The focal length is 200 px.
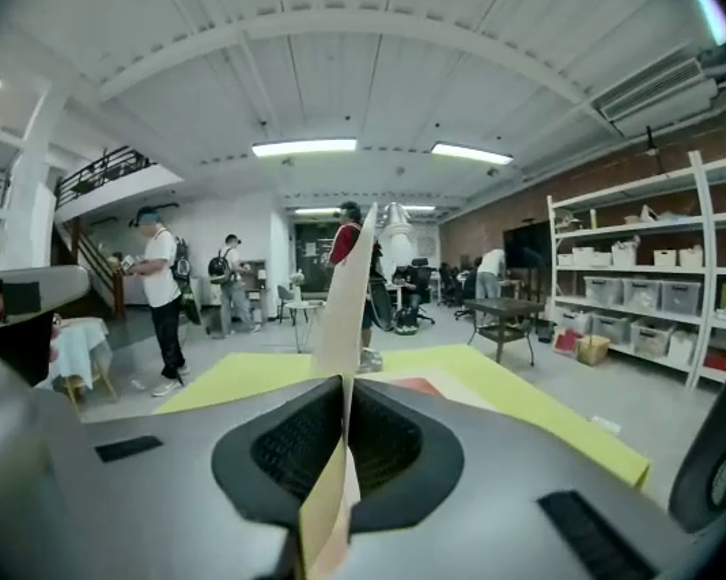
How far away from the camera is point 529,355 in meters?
2.060

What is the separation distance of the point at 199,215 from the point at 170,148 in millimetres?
2055

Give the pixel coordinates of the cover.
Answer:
(343,296)

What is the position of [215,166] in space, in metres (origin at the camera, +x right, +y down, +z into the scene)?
(-2.402, -2.037, 2.561)

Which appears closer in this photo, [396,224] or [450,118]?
[396,224]

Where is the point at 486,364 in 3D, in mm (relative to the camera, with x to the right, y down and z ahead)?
(343, 208, 518)

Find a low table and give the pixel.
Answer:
[507, 317]

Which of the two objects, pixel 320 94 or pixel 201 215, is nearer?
pixel 320 94

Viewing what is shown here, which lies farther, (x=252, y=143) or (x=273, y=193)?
(x=273, y=193)

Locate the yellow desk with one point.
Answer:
(539,406)

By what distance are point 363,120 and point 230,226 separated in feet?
11.098

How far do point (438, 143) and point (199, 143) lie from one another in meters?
3.125

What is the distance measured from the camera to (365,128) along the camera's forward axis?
7.257 ft

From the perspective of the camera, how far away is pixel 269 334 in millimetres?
3162

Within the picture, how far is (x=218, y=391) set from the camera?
392mm

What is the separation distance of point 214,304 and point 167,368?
8.759 feet

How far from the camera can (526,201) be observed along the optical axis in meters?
3.172

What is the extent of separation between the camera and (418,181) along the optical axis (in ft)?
12.889

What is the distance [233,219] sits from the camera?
373.5cm

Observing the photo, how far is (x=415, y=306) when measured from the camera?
126.71 inches
